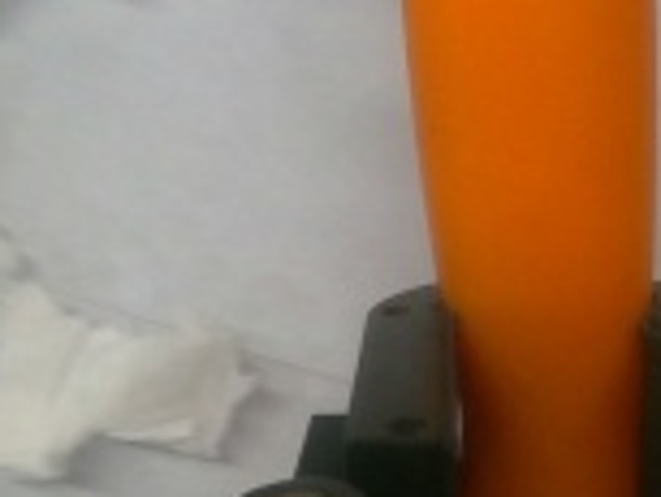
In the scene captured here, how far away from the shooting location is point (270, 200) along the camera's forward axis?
17.3 cm

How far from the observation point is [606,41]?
8.3cm

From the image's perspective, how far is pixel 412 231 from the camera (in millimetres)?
162

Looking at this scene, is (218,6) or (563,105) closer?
(563,105)

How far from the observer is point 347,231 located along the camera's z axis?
0.166 meters

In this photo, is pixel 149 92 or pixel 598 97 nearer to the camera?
pixel 598 97

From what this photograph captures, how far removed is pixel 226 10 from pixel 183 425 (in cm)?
7.8

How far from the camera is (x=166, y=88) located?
0.609ft

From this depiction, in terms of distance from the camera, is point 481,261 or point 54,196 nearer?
point 481,261

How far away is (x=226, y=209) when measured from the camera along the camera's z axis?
0.177 m

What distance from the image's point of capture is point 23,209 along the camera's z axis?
0.194 meters

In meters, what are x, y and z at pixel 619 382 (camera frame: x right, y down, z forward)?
(0.029, 0.014, 0.092)

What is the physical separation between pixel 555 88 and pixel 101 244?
12.1 centimetres

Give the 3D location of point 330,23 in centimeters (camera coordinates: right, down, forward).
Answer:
(0.1, -4.0, 17.4)

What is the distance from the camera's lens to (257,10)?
0.180 m

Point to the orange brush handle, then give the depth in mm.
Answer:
[529,118], 85 mm

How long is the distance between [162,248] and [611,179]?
0.362 ft
